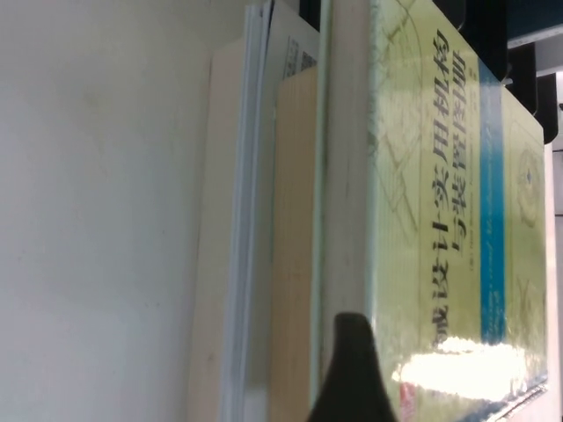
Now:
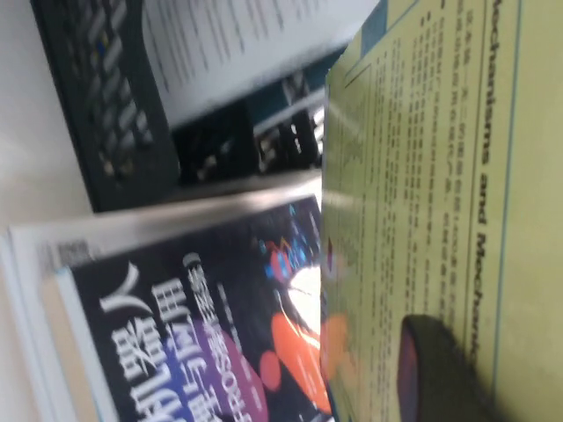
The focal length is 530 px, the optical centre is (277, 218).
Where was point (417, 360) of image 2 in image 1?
on the gripper
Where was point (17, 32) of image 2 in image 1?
out of view
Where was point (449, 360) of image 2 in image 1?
on the gripper
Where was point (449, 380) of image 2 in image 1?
on the gripper
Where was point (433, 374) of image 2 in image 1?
on the gripper
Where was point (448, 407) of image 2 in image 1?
on the gripper
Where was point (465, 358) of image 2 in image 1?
on the gripper
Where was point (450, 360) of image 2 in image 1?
on the gripper
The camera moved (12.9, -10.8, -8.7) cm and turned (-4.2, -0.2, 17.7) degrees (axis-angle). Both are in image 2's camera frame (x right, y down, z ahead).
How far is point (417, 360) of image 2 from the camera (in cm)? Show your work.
Same point in image 1: it moves with the camera, so can't triangulate
Depth ≈ 9.2 cm
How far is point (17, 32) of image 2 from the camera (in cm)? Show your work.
Same point in image 1: out of view, so can't triangulate
Depth ≈ 38.8 cm
